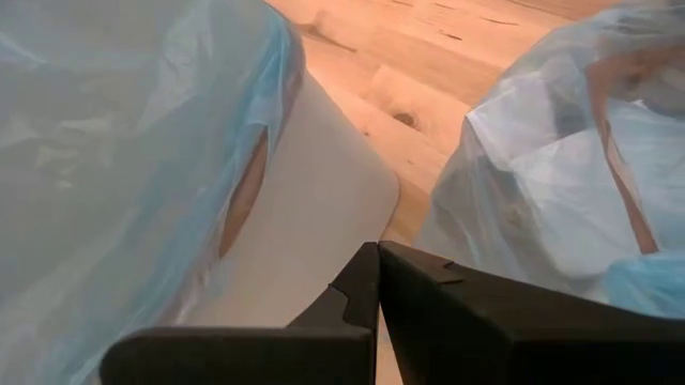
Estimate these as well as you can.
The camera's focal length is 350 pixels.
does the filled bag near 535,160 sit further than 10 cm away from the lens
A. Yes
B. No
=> A
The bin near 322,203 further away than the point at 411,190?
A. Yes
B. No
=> B
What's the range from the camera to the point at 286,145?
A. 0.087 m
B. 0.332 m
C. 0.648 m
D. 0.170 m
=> D
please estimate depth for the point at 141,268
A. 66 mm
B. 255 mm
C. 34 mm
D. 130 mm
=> D
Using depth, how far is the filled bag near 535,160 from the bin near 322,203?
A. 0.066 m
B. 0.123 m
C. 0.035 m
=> B
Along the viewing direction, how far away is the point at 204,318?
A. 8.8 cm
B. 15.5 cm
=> B
